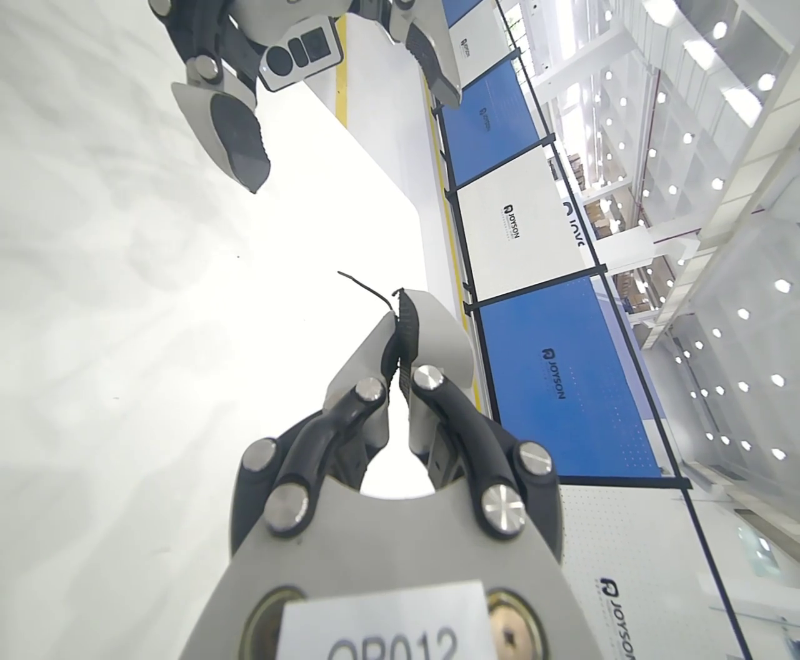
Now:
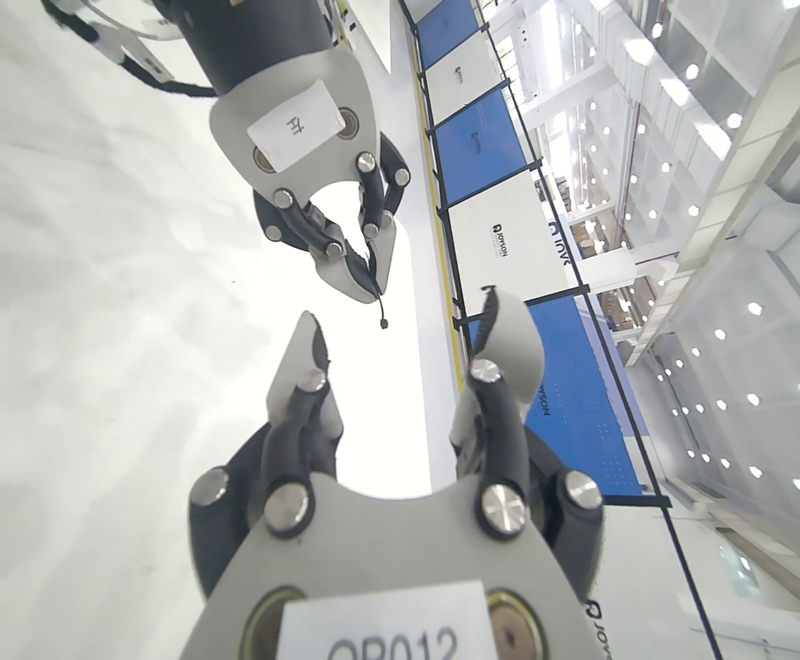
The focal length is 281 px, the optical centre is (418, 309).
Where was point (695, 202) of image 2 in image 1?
[719, 174]
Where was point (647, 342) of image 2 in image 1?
[665, 324]
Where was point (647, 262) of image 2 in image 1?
[666, 241]
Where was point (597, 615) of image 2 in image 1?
[614, 593]
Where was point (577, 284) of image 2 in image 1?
[594, 264]
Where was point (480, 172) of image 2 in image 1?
[490, 151]
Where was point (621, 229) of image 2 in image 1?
[638, 207]
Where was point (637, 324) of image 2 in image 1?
[655, 306]
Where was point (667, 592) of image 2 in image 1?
[687, 572]
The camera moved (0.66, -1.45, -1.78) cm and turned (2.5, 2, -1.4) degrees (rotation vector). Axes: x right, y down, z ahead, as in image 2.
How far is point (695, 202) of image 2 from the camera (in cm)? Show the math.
Match in image 1: (719, 174)
Lens distortion: small
With the camera's turn undone = (719, 174) rotated by (-2.5, -2, 1.4) degrees = (696, 200)
Shift in y = 200 - 202 = -2 px, too small to triangulate
Depth ≈ 325.7 cm
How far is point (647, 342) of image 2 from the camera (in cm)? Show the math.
Match in image 1: (665, 324)
Lens distortion: small
With the camera's turn undone = (665, 324) rotated by (-2.5, -2, 1.4) degrees = (648, 341)
Shift in x = 648 - 647 = 1 px, too small to triangulate
Depth ≈ 492.0 cm
